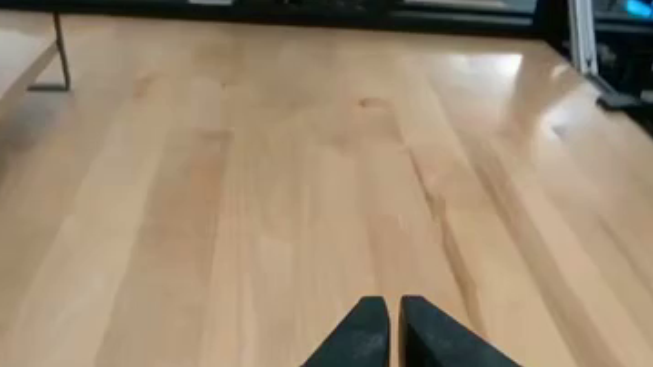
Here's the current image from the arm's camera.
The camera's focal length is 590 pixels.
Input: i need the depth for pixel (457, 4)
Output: Approx. 78.2cm
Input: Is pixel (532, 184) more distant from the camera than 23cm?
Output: Yes
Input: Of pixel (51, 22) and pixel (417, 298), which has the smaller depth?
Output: Pixel (417, 298)
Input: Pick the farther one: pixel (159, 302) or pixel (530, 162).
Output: Pixel (530, 162)
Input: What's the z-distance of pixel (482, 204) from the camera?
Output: Approx. 40.7cm
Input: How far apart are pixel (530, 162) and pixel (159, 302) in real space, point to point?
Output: Approx. 30.7cm
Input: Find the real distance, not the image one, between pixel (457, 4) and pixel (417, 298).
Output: Approx. 73.2cm
